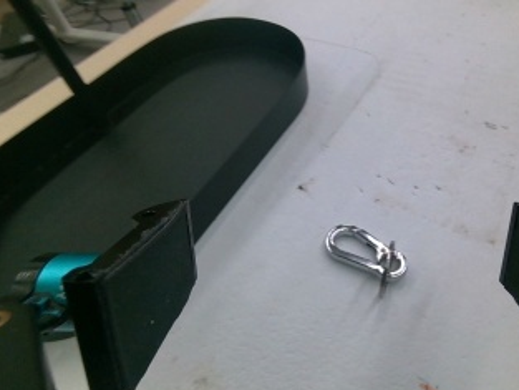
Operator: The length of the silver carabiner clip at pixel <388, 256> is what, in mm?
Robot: 47 millimetres
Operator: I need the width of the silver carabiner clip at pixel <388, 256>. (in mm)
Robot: 20 millimetres
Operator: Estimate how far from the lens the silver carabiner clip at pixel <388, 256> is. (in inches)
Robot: 8.0 inches
